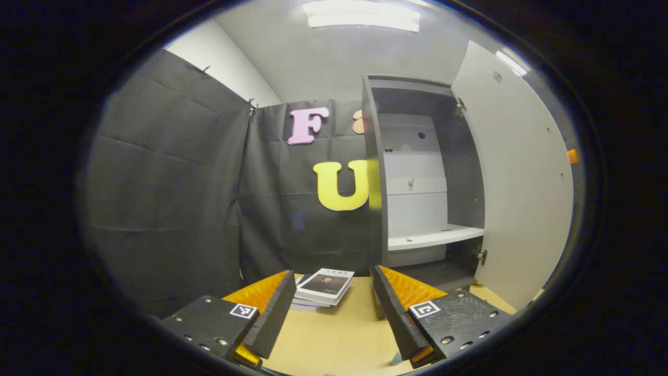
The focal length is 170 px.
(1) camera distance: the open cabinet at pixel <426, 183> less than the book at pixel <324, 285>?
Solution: no
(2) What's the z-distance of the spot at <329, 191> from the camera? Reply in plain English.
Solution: 981 millimeters, roughly.
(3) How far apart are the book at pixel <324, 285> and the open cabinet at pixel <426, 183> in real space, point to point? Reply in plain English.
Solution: Straight line: 687 millimeters.
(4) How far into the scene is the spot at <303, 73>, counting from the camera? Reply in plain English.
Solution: I'd estimate 1961 millimeters.
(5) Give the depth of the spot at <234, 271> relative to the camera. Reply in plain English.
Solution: Maybe 764 millimeters.
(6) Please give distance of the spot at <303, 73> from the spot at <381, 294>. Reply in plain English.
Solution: Approximately 2869 millimeters.
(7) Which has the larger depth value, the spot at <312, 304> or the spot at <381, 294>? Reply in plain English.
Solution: The spot at <312, 304>.
